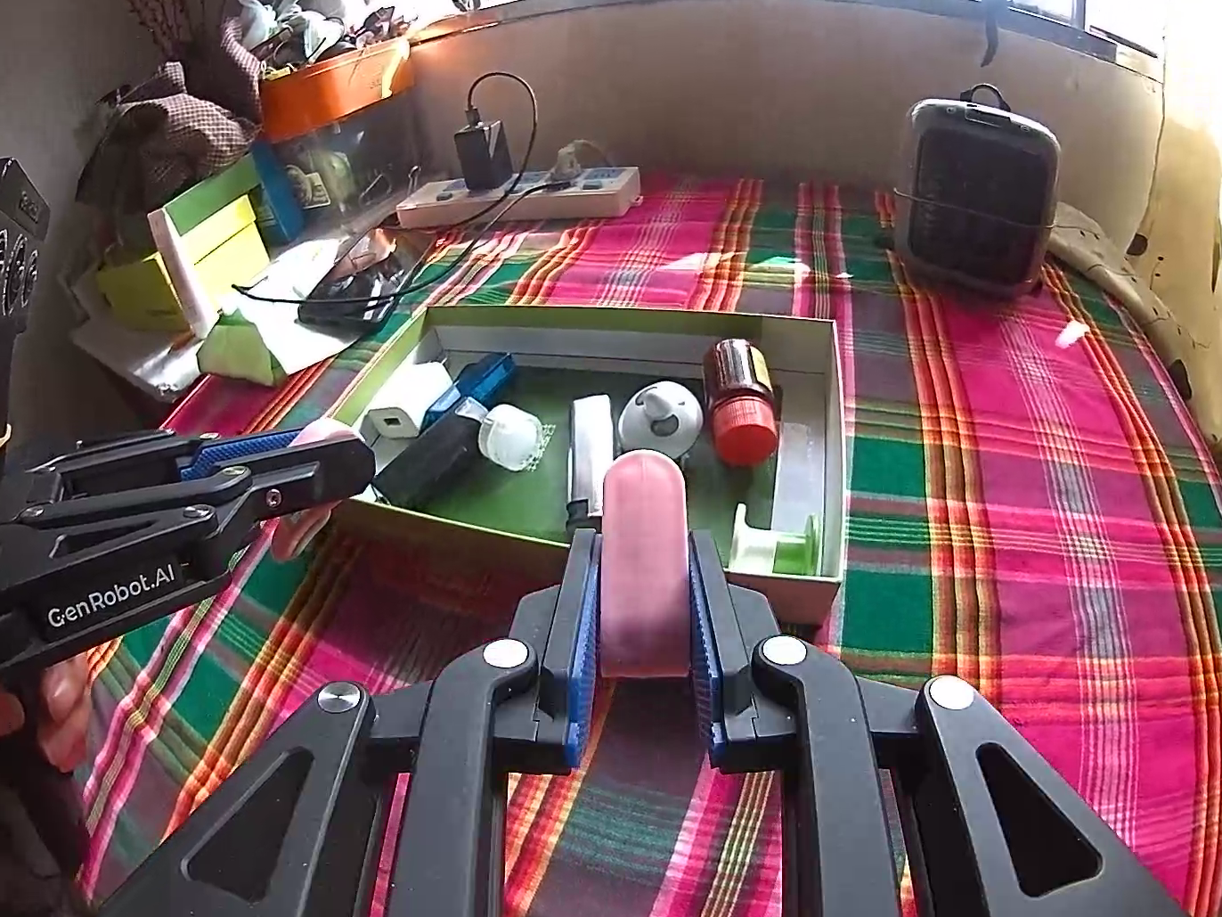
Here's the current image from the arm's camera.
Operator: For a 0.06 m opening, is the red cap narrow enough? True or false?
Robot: true
